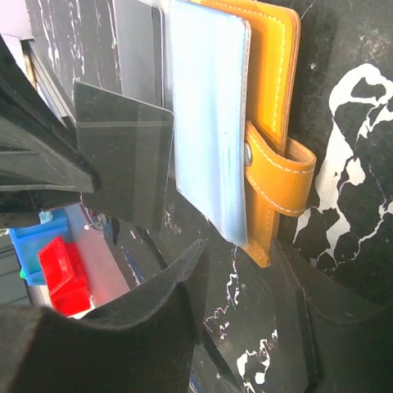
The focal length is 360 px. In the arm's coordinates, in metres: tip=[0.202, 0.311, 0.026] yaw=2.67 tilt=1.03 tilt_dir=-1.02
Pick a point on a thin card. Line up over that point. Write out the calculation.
Thin card: at (126, 159)
Going straight down, the gripper lands at: (244, 244)
Error right in the picture ~ -0.086 m
Error up in the picture ~ 0.019 m
Picture right, in the arm's axes = (cos(yaw), sin(yaw)) = (cos(2.67), sin(2.67)) = (-0.891, 0.454)
Picture up, in the arm's axes = (-sin(yaw), cos(yaw)) = (-0.454, -0.891)
Move = error right * picture right + error up * picture up = -0.086 * (-0.891, 0.454) + 0.019 * (-0.454, -0.891) = (0.068, -0.056) m
Goal = tip + move = (0.202, 0.311) + (0.068, -0.056) = (0.270, 0.255) m
Length of the move = sqrt(0.068**2 + (-0.056)**2) = 0.088 m
Lined up already (within 0.02 m)? 0.088 >= 0.02, so no
